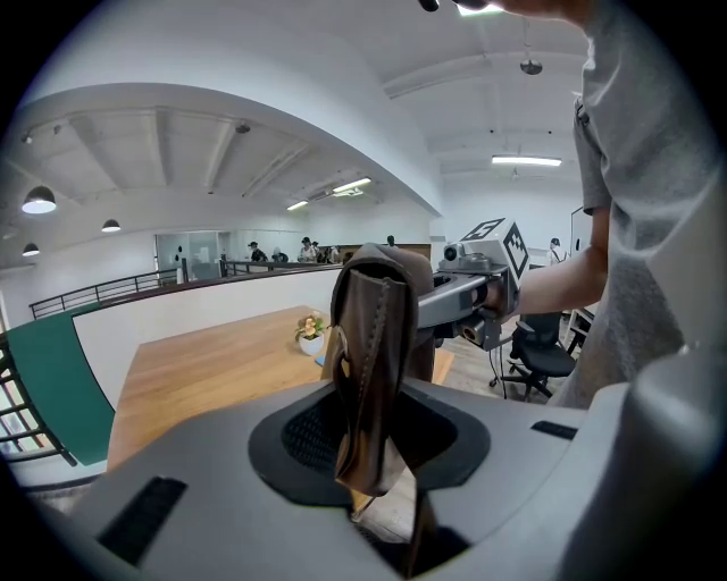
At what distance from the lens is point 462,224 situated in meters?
3.506

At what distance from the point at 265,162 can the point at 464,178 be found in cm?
488.2

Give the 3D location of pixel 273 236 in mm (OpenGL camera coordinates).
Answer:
(-3514, 2094, -6108)

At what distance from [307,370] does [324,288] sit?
899 mm

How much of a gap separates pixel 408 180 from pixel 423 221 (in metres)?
2.191

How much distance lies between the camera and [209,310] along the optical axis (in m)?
0.721

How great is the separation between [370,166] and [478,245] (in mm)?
2062

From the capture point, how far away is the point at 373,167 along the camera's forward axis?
1.739 m

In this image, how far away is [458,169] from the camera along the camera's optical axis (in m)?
3.145

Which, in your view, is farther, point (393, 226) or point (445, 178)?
point (393, 226)

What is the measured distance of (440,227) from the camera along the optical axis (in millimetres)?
3799

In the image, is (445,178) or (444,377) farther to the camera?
(445,178)

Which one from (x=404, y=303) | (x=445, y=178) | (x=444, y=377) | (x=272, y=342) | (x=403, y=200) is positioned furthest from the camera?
(x=403, y=200)

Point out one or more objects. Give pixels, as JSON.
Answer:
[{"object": "folded brown band", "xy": [374, 364]}]

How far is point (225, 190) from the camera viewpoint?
14.049 ft

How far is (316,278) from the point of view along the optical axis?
49.89 inches

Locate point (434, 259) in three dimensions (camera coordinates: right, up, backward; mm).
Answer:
(1799, 773, -4094)

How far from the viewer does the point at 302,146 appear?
285.4 centimetres
